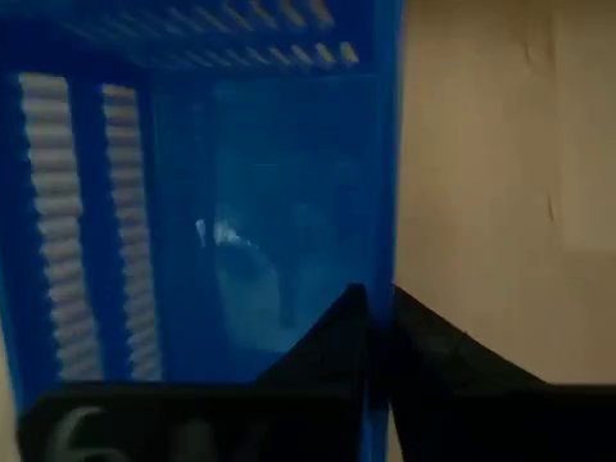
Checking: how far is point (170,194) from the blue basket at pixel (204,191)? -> Approximately 14 millimeters.
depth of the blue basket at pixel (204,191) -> Approximately 164 millimeters.
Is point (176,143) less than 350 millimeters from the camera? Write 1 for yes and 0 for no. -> 1
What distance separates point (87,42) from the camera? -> Approximately 137 millimeters.
